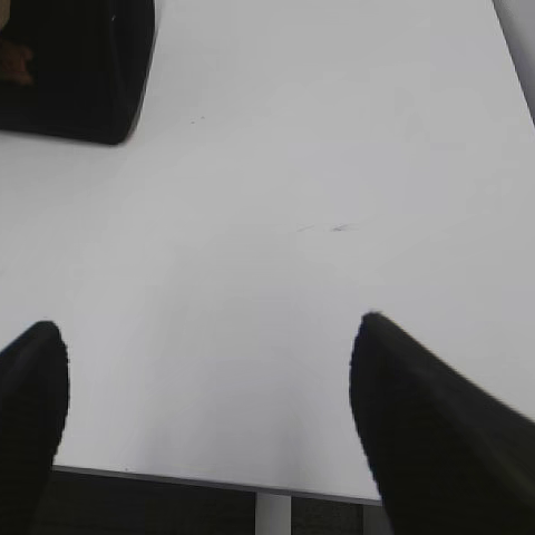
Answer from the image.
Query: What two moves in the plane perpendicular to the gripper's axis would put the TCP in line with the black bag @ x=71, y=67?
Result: It's 0.086 metres to the left and 0.032 metres up.
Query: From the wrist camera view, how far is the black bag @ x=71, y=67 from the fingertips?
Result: 0.289 metres in a straight line.
